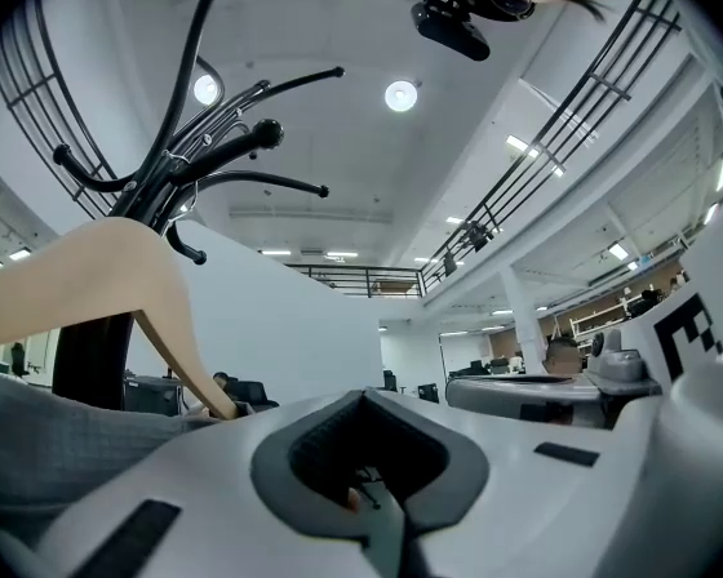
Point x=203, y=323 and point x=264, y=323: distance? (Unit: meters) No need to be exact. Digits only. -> 0.76
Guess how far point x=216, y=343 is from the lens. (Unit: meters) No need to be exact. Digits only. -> 1.90
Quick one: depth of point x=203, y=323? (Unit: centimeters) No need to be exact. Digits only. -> 195
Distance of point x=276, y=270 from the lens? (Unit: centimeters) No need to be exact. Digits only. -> 266
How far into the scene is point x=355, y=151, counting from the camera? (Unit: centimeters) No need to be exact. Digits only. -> 406
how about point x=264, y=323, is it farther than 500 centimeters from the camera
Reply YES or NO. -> NO
